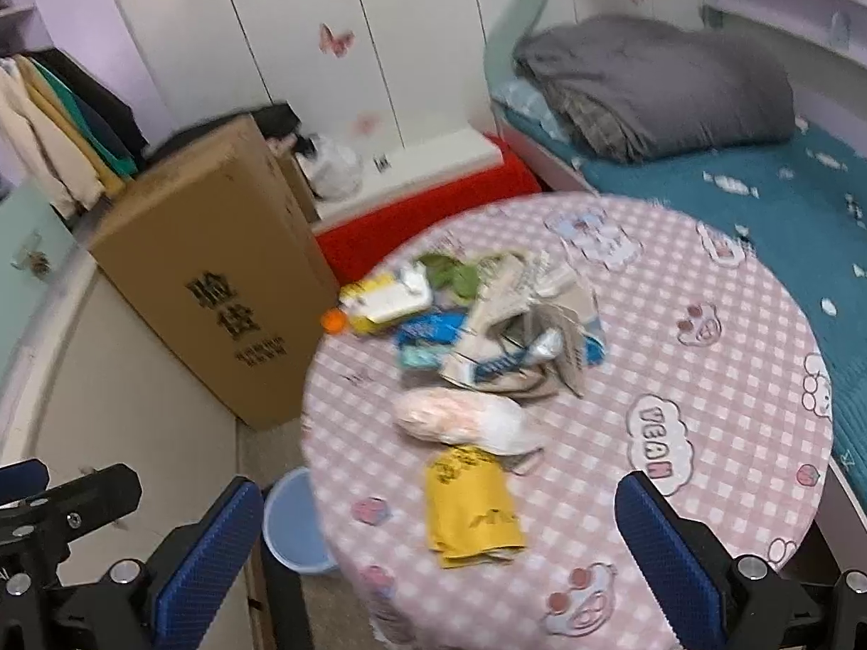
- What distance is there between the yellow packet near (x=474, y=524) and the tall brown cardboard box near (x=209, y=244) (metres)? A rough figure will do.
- Around 0.85 m.
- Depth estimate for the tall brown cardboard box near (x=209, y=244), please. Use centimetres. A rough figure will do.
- Around 85 cm.
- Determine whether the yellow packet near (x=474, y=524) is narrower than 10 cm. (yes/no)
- Yes.
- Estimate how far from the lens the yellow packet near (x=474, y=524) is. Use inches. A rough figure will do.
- Around 12 in.
